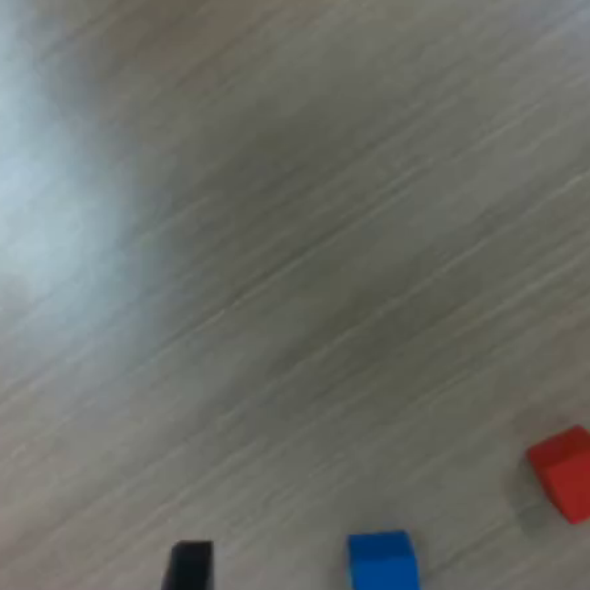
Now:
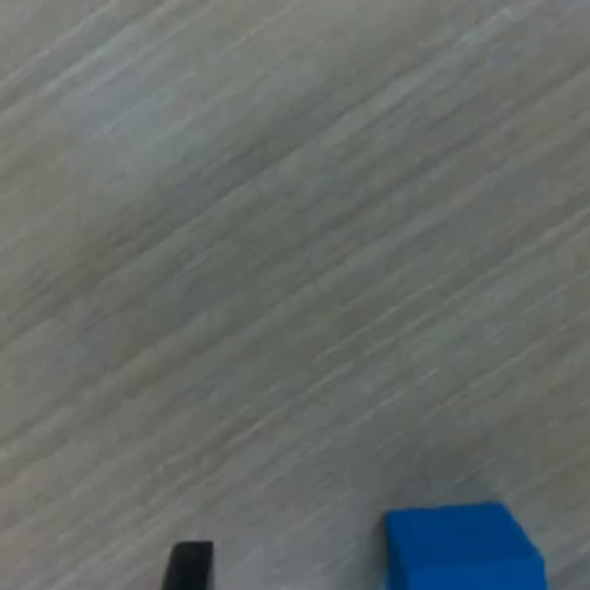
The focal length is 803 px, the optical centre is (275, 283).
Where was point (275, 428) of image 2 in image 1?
[291, 495]
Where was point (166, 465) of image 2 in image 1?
[238, 513]
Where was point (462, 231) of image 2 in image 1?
[378, 399]
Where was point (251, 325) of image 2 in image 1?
[278, 445]
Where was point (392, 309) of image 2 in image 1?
[346, 436]
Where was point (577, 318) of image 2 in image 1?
[436, 440]
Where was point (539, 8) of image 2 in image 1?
[408, 298]
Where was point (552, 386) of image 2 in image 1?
[425, 473]
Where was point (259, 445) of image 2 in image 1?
[283, 503]
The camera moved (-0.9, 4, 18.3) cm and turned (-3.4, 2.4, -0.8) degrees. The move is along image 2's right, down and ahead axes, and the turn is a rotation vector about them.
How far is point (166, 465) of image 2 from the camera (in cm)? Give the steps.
Match in image 1: (238, 513)
Lens distortion: small
Without the rotation = (238, 513) rotated by (3.4, -2.4, 0.8) degrees = (202, 462)
Disparity in x = 202 − 166 = 36 px
Pixels from centre = 202 − 275 = -73 px
Depth = (focal length × move right − pixels from centre × move ahead) / disparity = (803 × (-0.9) − (-73) × 18.3) / 36 = (-722.7 − (-1335.9)) / 36 = 613.2 / 36 = 17.0 cm
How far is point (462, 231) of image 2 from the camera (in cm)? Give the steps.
Match in image 1: (378, 399)
Lens distortion: small
Without the rotation = (378, 399) rotated by (3.4, -2.4, 0.8) degrees = (342, 351)
Disparity in x = 342 − 462 = -120 px
Pixels from centre = 342 − 275 = 67 px
Depth = (focal length × move right − pixels from centre × move ahead) / disparity = (803 × (-0.9) − 67 × 18.3) / (-120) = (-722.7 − 1226.1) / (-120) = -1948.8 / (-120) = 16.2 cm
